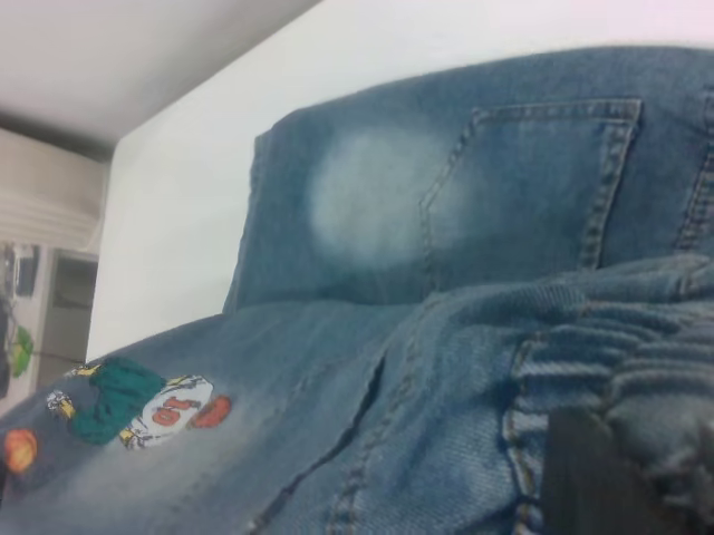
<question>I'd like to know how much farther the spot at pixel x=69, y=196 is than the spot at pixel x=205, y=294 from where the camera is.</question>
<answer>~35.0 centimetres.</answer>
<question>I'd like to know how much farther the spot at pixel x=97, y=346 is than the spot at pixel x=209, y=261 from where the camera is.</question>
<answer>~22.2 centimetres.</answer>
<question>Is the spot at pixel x=40, y=318 set back farther from the camera than the spot at pixel x=194, y=153? Write 1 for yes and 0 for no.</question>
<answer>1</answer>
<question>Tell me the distance from the viewpoint to the spot at pixel x=54, y=20.</question>
<answer>~71.7 centimetres.</answer>
